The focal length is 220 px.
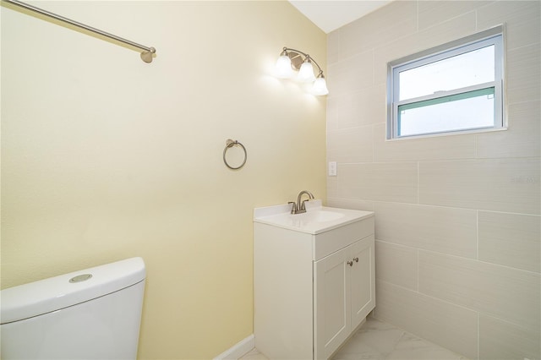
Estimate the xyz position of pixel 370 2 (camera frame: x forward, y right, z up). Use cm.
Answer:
(165, 75, 132)

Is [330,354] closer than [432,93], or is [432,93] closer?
[330,354]

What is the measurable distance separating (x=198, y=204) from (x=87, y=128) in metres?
0.55

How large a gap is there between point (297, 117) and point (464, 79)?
3.60 feet

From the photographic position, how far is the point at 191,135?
1.13 m

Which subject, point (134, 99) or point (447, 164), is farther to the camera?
point (447, 164)

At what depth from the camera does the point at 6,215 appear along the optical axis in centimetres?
71

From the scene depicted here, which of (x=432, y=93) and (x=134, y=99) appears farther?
(x=432, y=93)

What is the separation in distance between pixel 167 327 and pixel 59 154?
875 millimetres

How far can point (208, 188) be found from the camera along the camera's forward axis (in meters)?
1.20

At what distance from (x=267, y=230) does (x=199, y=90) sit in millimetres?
860

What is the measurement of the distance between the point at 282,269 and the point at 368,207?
0.93 m

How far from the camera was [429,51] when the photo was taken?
1.52 m

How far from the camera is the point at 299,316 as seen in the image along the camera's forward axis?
115 cm

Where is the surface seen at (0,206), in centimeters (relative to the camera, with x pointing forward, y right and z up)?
(70, -85, -8)

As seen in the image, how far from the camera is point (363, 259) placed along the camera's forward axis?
146cm

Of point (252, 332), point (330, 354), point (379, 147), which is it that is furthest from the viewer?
point (379, 147)

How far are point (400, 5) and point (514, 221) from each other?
1.59 metres

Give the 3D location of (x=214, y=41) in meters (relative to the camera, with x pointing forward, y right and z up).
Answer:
(1.23, -0.31, 0.77)

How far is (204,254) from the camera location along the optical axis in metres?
1.18

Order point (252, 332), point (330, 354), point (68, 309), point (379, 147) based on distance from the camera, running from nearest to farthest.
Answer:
point (68, 309)
point (330, 354)
point (252, 332)
point (379, 147)

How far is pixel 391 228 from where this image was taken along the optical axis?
5.34ft

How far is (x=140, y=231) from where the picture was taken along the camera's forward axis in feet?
3.18
